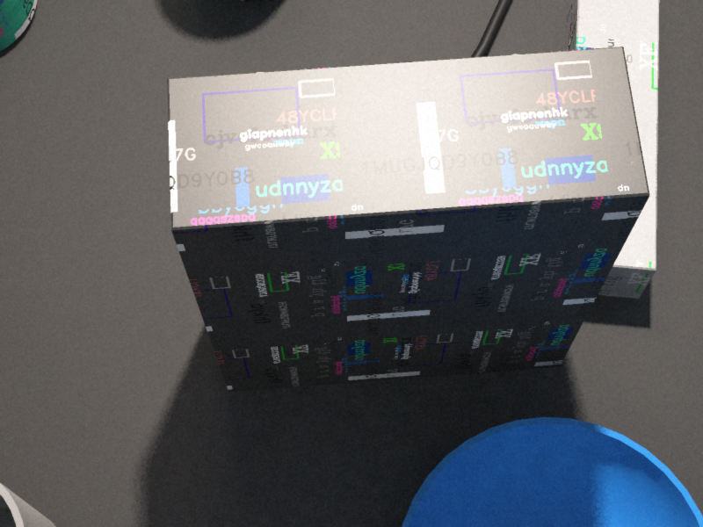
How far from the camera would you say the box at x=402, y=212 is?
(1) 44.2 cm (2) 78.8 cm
1
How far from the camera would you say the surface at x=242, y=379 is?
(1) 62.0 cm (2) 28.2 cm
1
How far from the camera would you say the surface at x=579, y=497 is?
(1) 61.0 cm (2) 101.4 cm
1
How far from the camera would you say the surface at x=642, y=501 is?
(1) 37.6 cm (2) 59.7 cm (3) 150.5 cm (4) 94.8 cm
2
